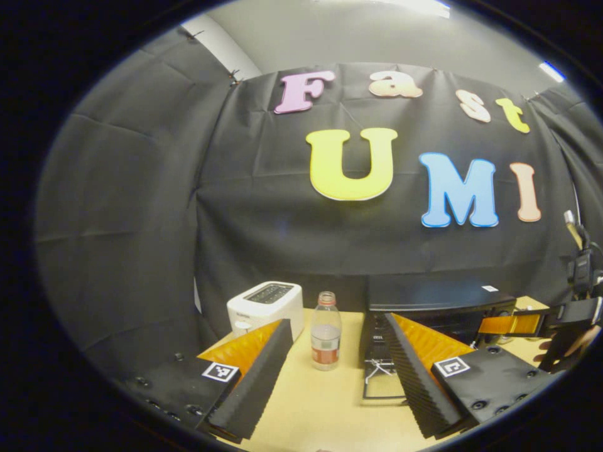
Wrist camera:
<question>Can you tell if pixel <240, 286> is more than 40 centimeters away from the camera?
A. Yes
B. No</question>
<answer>A</answer>
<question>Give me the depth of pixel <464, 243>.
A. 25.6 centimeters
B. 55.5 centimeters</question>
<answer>B</answer>
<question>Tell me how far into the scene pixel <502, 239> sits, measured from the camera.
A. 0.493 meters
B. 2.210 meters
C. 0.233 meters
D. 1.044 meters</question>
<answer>A</answer>
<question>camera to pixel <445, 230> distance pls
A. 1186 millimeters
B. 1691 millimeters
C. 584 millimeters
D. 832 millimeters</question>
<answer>C</answer>
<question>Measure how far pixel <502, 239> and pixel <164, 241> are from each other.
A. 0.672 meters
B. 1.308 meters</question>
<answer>B</answer>
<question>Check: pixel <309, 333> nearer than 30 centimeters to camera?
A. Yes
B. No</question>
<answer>B</answer>
